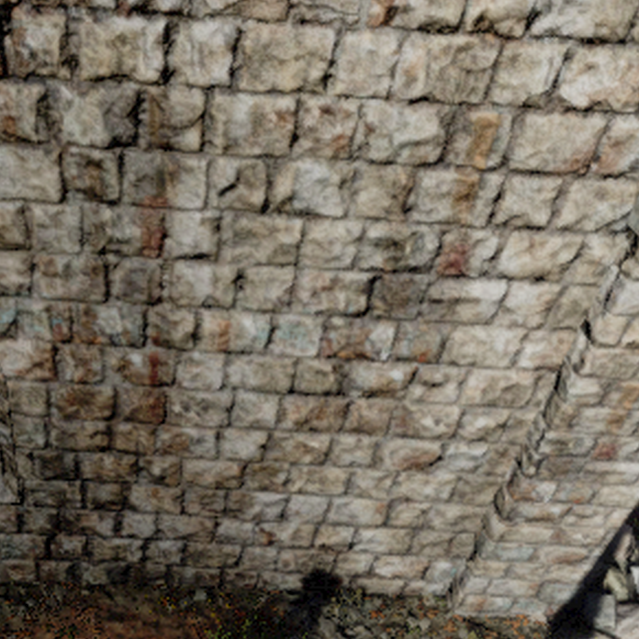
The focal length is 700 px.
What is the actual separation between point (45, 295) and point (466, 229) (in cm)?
358

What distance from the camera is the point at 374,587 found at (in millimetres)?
8899

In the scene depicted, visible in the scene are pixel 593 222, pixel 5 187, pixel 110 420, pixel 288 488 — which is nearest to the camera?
pixel 5 187

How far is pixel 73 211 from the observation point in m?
5.45

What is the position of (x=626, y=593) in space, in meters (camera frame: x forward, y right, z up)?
(9.60, 3.68, -3.46)

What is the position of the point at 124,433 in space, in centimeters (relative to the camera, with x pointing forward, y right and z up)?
(691, -203, -118)

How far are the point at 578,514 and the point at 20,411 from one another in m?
5.92

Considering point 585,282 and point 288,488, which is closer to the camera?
point 585,282

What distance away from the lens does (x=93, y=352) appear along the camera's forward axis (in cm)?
627

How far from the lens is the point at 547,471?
24.8 feet

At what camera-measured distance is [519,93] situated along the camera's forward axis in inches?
219

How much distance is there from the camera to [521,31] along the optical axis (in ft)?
17.4

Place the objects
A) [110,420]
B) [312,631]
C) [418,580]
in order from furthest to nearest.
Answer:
[418,580] → [312,631] → [110,420]

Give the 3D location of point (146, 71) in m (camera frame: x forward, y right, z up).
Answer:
(4.95, -1.26, 1.75)

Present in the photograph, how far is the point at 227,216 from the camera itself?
5.71 meters

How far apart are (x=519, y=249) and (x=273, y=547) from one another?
4363 mm

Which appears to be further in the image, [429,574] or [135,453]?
[429,574]

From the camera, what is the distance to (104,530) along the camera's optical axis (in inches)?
305

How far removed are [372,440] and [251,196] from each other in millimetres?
3028

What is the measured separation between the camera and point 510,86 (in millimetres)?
5517

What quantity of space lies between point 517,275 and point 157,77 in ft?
11.3

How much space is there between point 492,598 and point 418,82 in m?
6.21

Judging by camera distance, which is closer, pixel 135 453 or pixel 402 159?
pixel 402 159
